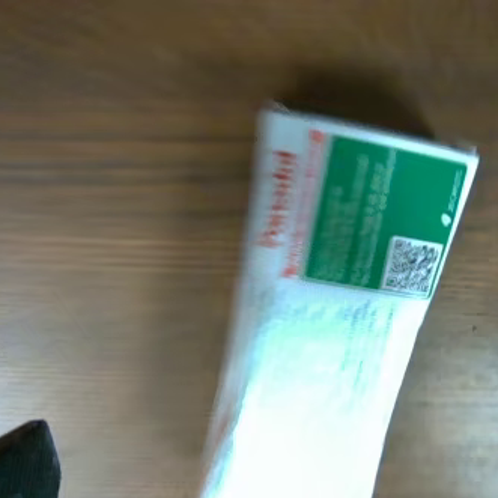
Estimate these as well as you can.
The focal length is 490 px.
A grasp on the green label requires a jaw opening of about 1.3 inches.
